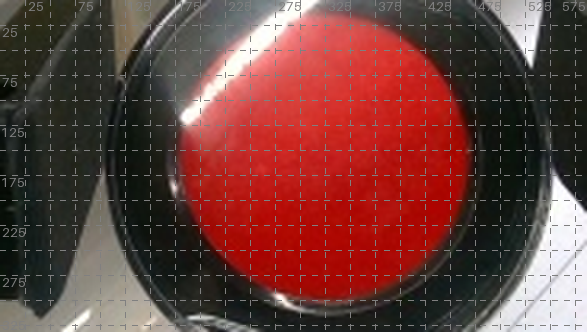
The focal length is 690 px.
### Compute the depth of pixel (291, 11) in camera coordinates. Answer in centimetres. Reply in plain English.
Looks like 8.7 centimetres.

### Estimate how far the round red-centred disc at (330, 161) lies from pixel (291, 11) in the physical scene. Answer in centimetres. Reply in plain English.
~2.0 centimetres

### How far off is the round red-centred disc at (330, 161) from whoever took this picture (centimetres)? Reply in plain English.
8.6 centimetres.

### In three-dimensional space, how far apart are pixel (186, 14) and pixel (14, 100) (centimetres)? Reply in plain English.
Close to 2.5 centimetres.

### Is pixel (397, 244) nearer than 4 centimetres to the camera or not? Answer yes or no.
No.

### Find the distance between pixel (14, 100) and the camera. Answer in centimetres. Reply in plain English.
About 7.0 centimetres.

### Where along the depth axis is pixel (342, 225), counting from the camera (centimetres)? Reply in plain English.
8.5 centimetres or so.

